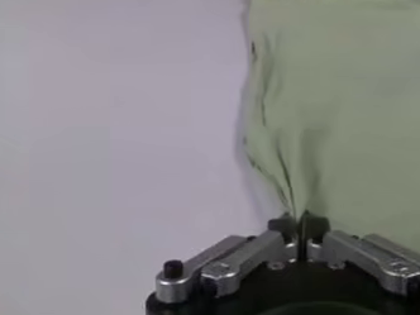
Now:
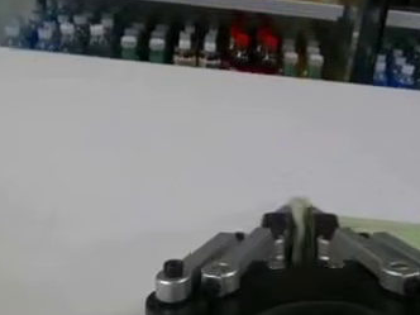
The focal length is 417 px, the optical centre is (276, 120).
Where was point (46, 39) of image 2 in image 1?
out of view
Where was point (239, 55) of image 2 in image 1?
out of view
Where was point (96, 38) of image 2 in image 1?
out of view
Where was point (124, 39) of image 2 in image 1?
out of view
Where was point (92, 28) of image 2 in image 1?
out of view
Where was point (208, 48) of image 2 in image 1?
out of view
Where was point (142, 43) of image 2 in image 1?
out of view
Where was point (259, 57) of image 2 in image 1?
out of view
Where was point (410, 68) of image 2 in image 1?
out of view
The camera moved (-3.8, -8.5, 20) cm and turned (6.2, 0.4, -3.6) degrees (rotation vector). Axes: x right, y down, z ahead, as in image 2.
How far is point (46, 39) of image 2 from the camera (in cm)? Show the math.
Match in image 1: out of view, so can't triangulate
Depth by eye ≈ 104.0 cm
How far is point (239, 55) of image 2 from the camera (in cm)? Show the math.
Match in image 1: out of view, so can't triangulate
Depth by eye ≈ 110.0 cm
